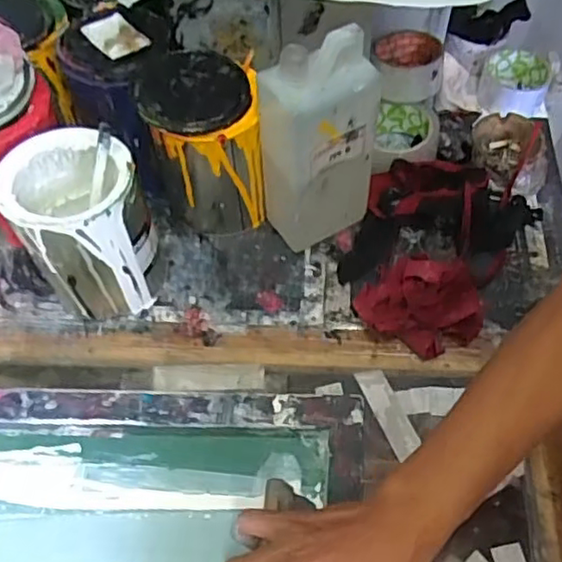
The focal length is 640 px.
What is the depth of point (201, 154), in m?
0.585
